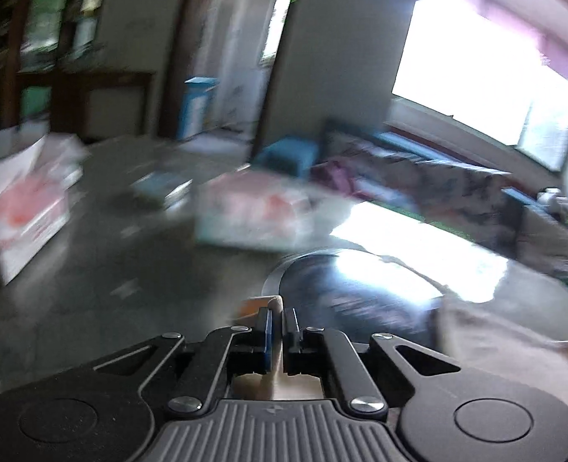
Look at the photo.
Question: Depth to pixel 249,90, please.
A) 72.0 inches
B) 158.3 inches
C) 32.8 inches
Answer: B)

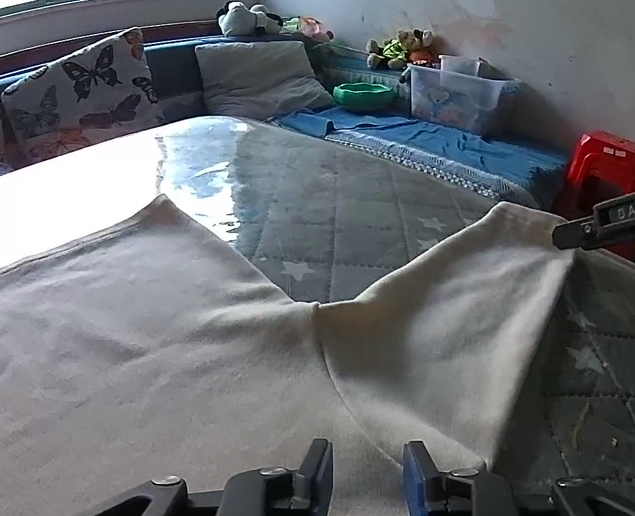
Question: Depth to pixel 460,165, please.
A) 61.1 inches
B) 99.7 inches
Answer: A)

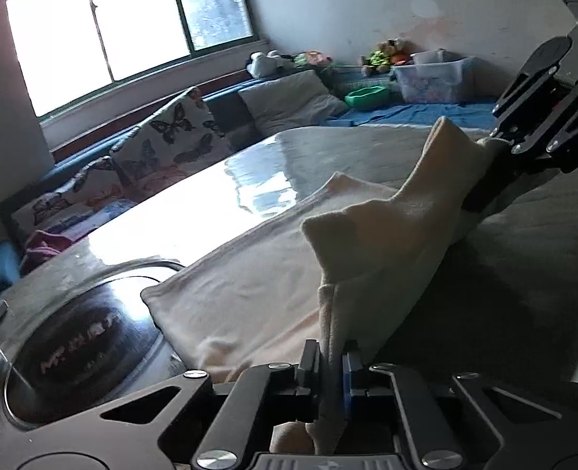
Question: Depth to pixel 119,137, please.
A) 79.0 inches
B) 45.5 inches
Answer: A)

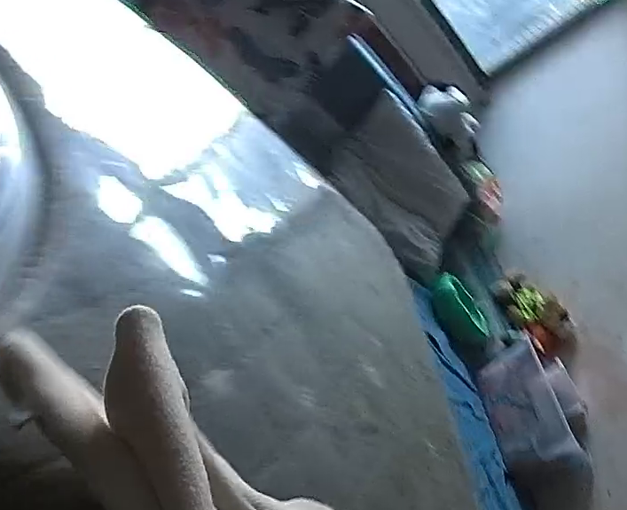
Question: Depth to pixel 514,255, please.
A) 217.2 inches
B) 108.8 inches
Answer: B)

